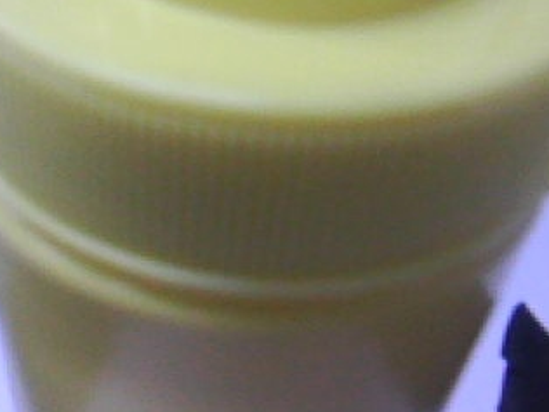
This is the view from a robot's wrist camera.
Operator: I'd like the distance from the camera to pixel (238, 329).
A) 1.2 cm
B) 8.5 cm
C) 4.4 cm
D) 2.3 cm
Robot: B
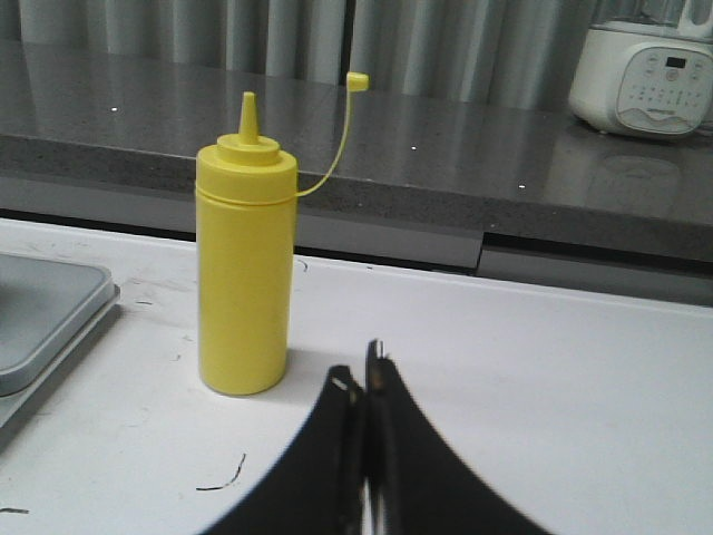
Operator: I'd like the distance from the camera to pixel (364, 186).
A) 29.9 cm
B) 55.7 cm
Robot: B
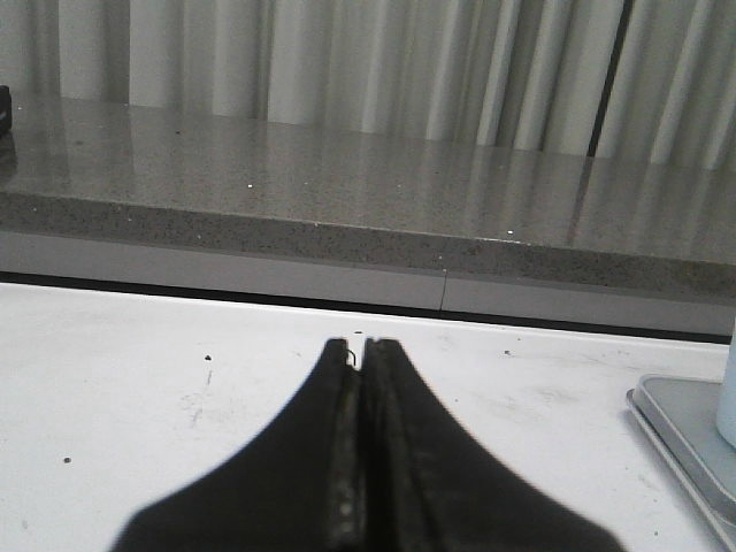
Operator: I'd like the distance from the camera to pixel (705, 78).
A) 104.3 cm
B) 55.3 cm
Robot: A
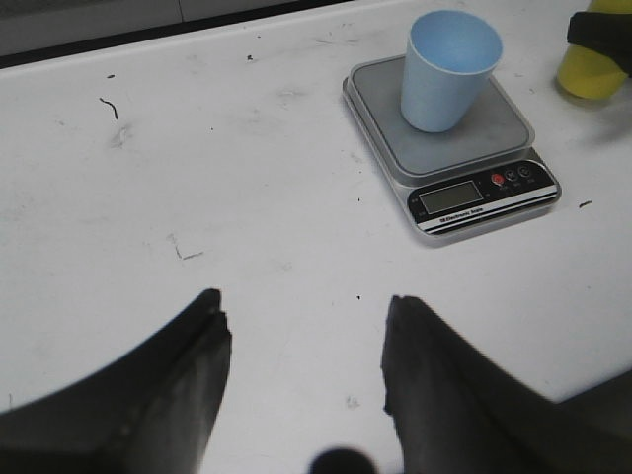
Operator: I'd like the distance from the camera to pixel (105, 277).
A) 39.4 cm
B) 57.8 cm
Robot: A
